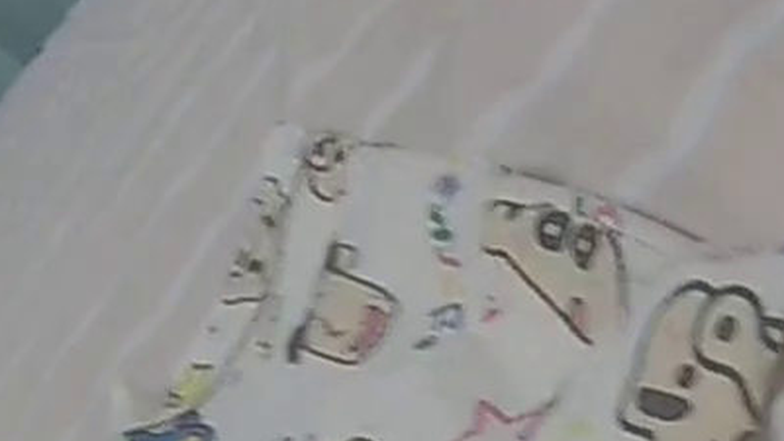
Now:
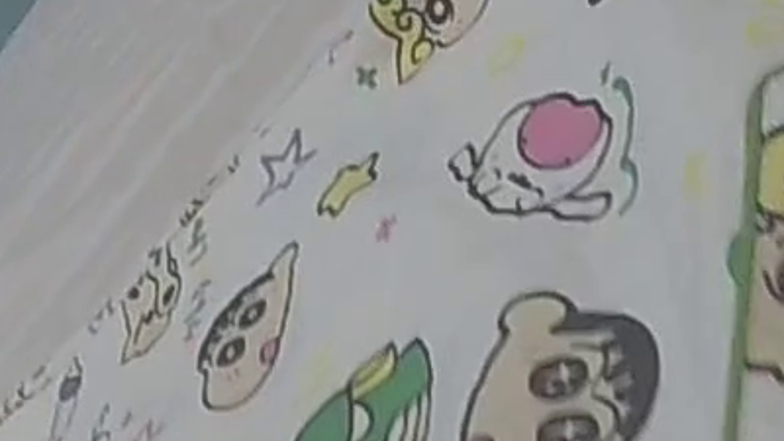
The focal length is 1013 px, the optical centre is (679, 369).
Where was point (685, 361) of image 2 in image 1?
out of view
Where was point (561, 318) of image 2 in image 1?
out of view
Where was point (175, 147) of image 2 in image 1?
out of view
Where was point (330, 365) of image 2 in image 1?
out of view
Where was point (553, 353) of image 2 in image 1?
out of view
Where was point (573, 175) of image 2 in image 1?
out of view
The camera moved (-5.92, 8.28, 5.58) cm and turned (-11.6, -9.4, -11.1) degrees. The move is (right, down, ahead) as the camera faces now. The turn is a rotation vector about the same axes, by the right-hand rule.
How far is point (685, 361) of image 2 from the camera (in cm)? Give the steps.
In image 1: out of view, so can't triangulate
Depth by eye: about 17.1 cm
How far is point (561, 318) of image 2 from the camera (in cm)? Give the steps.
In image 1: out of view, so can't triangulate
Depth by eye: about 19.8 cm
